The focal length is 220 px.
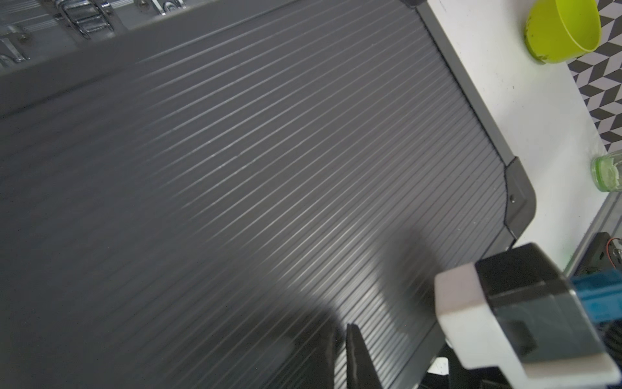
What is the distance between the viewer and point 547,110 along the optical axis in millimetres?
321

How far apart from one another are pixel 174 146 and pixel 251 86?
42mm

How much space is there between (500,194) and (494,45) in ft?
0.802

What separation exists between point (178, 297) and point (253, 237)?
34mm

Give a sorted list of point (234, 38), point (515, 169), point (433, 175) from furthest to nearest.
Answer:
point (515, 169) > point (433, 175) > point (234, 38)

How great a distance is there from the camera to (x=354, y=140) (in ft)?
0.389

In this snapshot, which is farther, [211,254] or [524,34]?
[524,34]

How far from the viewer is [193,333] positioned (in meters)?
0.084

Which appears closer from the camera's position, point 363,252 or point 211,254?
point 211,254

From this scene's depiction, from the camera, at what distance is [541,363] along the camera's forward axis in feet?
0.254

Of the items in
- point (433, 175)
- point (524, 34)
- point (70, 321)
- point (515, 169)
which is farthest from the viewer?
point (524, 34)

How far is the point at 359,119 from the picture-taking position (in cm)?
12.2

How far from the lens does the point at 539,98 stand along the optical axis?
0.317m

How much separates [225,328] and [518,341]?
111 mm

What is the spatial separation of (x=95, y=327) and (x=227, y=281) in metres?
0.042

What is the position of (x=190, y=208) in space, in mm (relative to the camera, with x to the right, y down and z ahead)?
(-49, 4, 85)

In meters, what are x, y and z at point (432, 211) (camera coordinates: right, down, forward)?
(0.072, 0.008, 0.134)

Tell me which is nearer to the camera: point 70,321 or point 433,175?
point 70,321

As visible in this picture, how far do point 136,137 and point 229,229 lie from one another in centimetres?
4.7

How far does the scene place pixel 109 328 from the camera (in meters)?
0.073

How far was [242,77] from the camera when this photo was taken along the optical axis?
99mm

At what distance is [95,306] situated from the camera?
7.3 centimetres

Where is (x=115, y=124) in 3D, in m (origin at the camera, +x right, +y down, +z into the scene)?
(-0.074, -0.025, 0.079)
